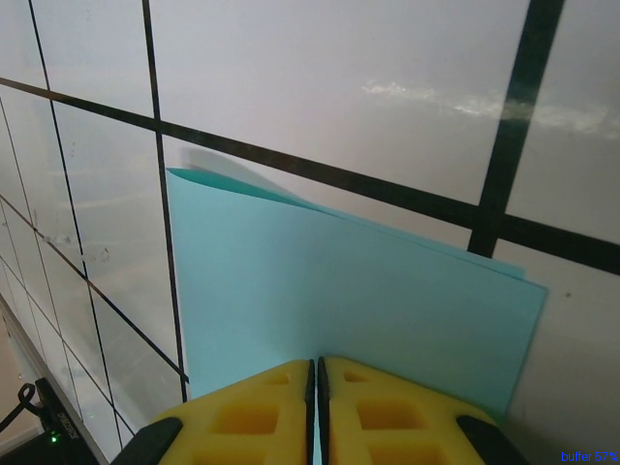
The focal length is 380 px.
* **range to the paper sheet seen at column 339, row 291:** 8.3 cm
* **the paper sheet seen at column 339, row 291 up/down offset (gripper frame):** 2.5 cm up
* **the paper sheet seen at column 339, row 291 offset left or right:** 0.4 cm right
